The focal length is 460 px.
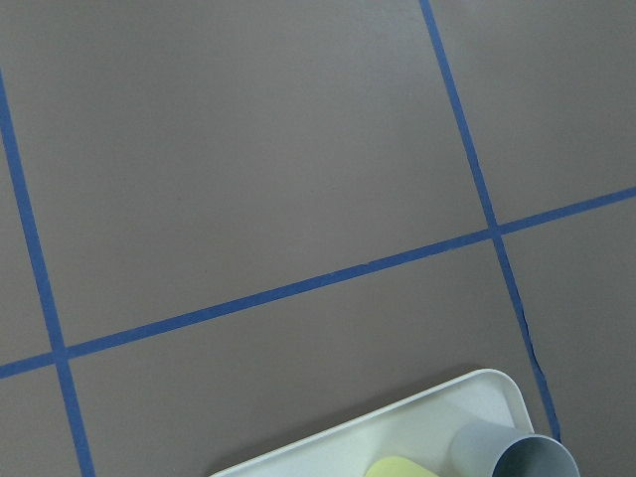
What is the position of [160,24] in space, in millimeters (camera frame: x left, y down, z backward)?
(143, -197, -418)

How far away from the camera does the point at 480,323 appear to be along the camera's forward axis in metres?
0.435

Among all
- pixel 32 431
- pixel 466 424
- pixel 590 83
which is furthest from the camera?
pixel 590 83

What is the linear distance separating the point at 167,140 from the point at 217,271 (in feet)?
0.406

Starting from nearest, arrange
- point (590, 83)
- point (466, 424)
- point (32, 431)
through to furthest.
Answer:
point (32, 431) < point (466, 424) < point (590, 83)

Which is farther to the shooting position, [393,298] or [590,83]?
[590,83]

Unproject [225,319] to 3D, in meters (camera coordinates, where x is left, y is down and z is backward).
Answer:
(0.080, 0.067, -0.397)

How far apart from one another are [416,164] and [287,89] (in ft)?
0.461

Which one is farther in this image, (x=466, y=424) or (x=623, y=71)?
(x=623, y=71)

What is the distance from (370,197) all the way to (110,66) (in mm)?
259

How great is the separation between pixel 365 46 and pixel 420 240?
19.6 centimetres

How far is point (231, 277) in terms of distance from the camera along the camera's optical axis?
40.2 cm

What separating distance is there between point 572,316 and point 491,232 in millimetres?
116

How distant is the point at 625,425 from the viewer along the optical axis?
44.7 centimetres

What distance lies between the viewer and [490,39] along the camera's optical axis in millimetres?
471

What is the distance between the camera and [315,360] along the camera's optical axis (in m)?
0.406

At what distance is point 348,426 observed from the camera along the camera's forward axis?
1.316 feet

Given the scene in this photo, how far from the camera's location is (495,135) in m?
0.460

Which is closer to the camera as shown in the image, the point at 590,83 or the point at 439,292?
the point at 439,292

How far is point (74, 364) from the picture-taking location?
37.4cm

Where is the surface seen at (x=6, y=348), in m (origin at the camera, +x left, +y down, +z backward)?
(0.249, 0.085, -0.367)

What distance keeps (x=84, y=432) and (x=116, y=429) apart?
0.024 metres

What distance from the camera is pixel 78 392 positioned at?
372 millimetres
